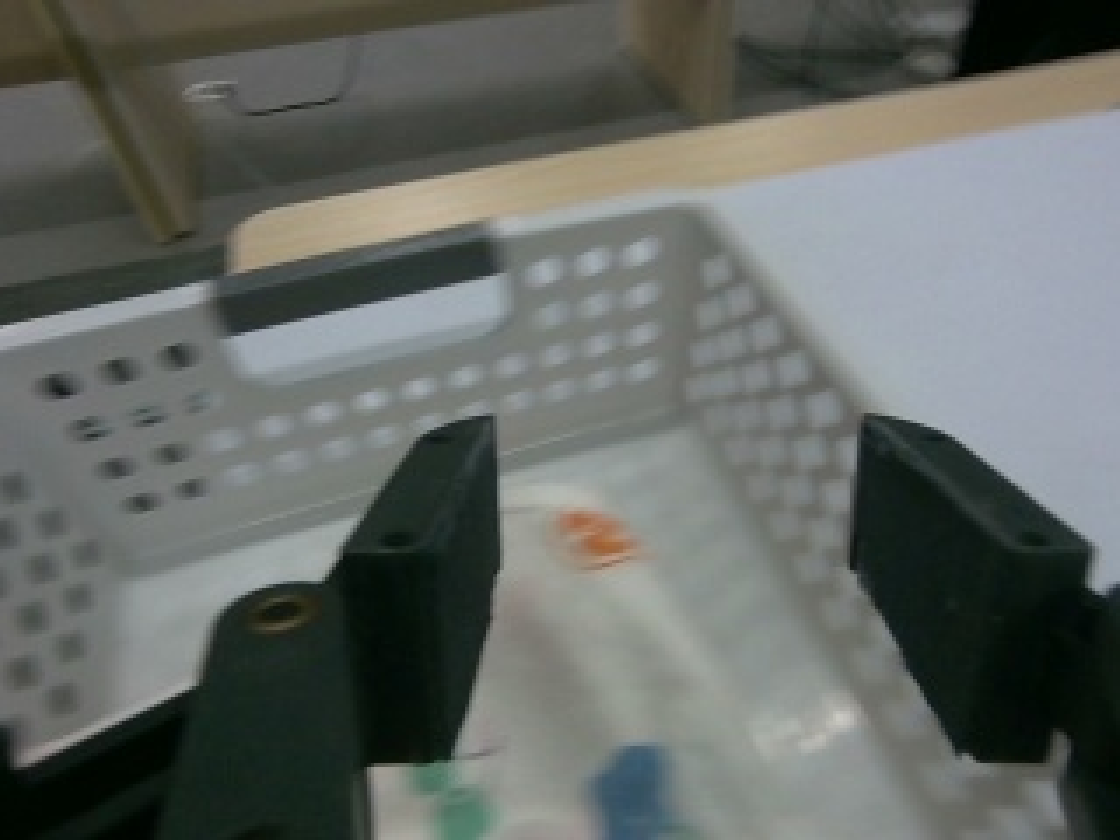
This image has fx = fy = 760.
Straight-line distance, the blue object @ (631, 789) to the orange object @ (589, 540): 7.6 centimeters.
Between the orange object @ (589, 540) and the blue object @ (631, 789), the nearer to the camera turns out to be the blue object.
